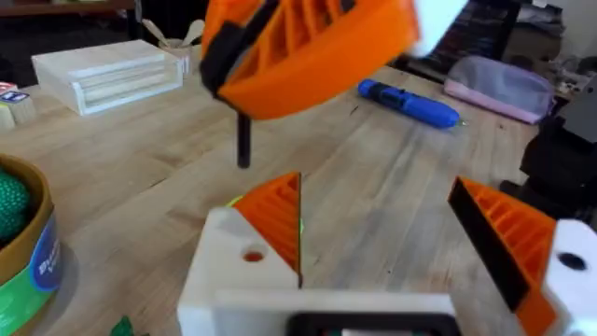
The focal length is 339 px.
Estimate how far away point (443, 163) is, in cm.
57.3
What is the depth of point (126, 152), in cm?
45.4
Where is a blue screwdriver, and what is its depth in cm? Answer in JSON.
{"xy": [409, 101], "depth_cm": 68.0}
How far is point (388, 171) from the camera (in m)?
0.526
